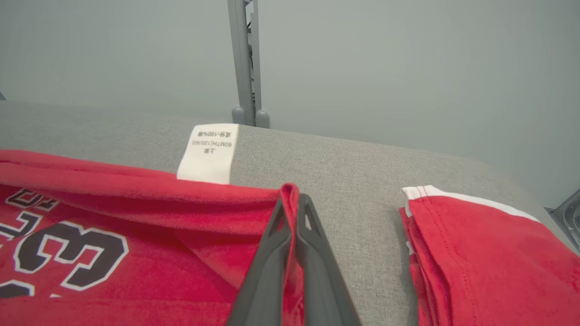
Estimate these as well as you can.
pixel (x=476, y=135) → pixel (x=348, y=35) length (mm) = 410
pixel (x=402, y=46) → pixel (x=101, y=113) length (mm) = 584
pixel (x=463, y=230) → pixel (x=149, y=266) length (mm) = 221
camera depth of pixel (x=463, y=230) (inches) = 6.3
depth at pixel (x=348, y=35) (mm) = 480
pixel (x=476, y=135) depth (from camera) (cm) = 55.7
